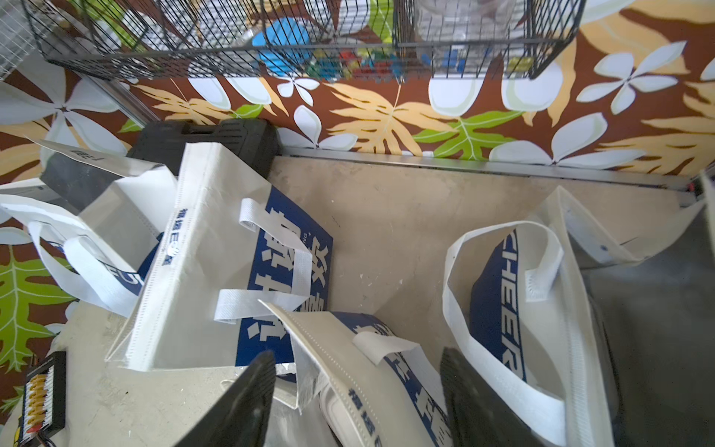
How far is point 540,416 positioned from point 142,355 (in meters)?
0.278

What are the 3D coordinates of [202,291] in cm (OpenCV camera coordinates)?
(-13.4, 5.5, 21.7)

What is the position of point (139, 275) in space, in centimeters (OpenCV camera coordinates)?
(-25.9, 5.9, 29.8)

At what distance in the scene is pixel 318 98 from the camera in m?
0.494

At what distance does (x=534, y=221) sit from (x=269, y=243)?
0.271m

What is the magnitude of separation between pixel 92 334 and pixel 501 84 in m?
0.885

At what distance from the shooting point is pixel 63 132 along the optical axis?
0.542 m

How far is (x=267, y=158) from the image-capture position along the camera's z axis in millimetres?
575

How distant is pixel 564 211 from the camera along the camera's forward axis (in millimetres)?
174

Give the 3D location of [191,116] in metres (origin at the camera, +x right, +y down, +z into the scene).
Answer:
(-0.426, -0.257, 0.649)

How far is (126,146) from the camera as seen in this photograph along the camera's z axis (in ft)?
2.156

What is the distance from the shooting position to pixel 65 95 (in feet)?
1.766

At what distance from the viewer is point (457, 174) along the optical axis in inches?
19.73

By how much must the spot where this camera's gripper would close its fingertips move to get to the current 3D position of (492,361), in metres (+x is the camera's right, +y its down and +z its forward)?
(0.101, 0.045, 0.091)

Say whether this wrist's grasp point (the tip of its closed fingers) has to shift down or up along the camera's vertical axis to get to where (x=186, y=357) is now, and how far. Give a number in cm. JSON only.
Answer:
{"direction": "down", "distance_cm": 5.0}

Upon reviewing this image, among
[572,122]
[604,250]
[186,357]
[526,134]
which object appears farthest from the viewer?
[526,134]

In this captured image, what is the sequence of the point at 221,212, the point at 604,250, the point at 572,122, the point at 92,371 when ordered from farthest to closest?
the point at 92,371 > the point at 572,122 > the point at 221,212 > the point at 604,250

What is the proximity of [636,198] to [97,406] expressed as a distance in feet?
3.320

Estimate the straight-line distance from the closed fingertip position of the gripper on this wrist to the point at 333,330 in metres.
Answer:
0.122

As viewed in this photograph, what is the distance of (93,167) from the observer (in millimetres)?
284

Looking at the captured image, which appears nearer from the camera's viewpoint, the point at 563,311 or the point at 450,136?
the point at 563,311

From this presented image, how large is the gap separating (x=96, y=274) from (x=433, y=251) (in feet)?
1.524

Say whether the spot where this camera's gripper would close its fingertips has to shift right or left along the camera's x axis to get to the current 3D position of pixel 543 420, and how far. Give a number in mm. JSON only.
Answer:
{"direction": "right", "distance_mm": 121}

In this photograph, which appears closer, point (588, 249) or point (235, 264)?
point (588, 249)

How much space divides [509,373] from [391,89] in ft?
1.349

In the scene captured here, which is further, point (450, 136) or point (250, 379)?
point (450, 136)

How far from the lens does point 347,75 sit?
0.262m
